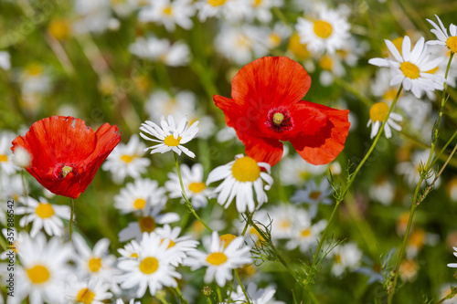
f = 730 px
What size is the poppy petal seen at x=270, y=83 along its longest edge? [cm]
The estimated length of the poppy petal seen at x=270, y=83 is 4.2cm.
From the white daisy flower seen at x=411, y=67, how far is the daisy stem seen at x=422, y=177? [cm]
The white daisy flower seen at x=411, y=67 and the daisy stem seen at x=422, y=177 sit about 6.6cm from each other.
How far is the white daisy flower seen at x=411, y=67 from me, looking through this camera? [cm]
The distance between the lens and the white daisy flower seen at x=411, y=67 is 39.9cm.
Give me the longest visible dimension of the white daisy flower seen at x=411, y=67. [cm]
The estimated length of the white daisy flower seen at x=411, y=67 is 4.1cm.
